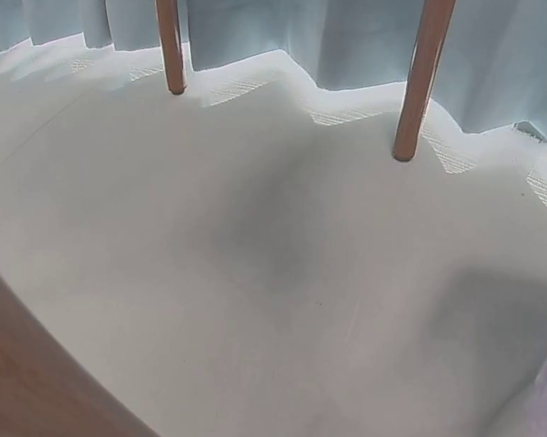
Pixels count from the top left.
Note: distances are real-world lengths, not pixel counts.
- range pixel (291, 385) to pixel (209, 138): 35 cm
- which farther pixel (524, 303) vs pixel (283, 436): Pixel (524, 303)
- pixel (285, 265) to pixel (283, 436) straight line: 16 cm
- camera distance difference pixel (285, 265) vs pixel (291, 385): 8 cm
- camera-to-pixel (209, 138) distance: 52 cm
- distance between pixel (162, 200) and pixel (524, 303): 41 cm
